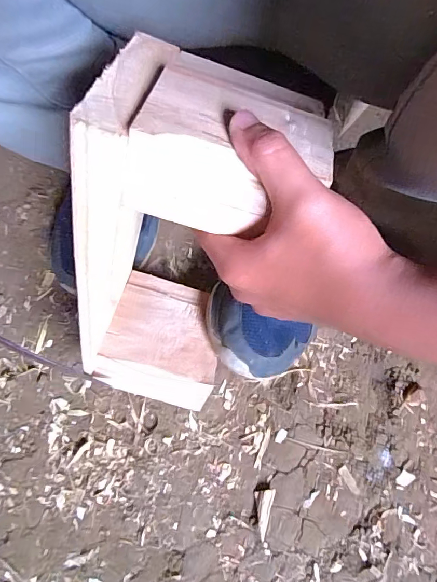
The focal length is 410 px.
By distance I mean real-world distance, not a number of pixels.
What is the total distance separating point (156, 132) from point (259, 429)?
34.5cm

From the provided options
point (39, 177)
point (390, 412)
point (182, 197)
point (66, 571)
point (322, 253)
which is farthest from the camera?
point (39, 177)

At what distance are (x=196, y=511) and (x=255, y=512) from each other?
0.195ft

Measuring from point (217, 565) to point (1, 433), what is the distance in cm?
25.8

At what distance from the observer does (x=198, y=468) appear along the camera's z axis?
43.0 centimetres

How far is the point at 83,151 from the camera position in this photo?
0.20m

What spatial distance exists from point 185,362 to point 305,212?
22.3 cm

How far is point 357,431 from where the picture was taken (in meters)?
0.45

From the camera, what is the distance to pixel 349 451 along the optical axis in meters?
0.44

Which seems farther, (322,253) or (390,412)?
(390,412)

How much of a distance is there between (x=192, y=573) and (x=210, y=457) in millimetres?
107

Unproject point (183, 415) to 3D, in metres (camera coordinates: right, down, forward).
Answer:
(-0.038, 0.135, 0.445)

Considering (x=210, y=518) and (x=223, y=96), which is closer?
(x=223, y=96)

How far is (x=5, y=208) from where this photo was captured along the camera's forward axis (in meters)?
0.51

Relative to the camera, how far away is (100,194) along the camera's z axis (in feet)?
0.74

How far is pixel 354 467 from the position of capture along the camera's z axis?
0.44m

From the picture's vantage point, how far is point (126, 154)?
0.21 m

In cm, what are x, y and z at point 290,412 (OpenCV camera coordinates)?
(7.9, 13.4, 45.5)

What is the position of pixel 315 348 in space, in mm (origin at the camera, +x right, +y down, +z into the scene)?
(112, 67, 477)

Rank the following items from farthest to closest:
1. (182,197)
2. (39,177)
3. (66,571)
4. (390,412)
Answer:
(39,177) > (390,412) > (66,571) > (182,197)

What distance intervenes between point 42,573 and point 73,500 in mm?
68

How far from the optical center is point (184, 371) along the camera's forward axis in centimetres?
37.6

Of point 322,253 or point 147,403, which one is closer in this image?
point 322,253
